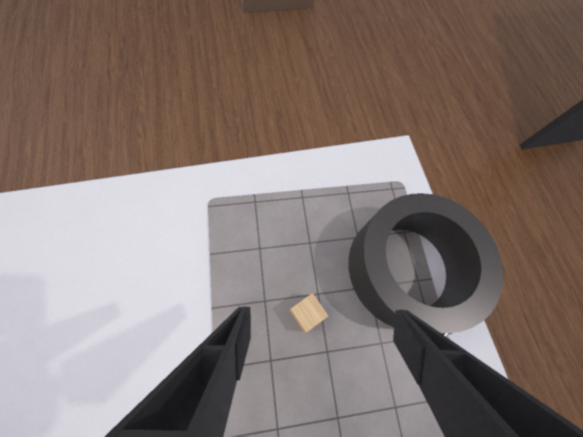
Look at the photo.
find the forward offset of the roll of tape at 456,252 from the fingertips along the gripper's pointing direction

15.5 centimeters.

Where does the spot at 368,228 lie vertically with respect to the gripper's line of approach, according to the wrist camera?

0.3 centimeters up.

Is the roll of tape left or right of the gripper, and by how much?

13.3 centimeters right.

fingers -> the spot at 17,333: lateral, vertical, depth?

23.3 centimeters left, 8.0 centimeters down and 11.7 centimeters forward.

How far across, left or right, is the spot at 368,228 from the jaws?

4.9 centimeters right.

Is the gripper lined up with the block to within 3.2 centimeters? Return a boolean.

False

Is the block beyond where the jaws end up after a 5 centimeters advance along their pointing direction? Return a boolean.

True

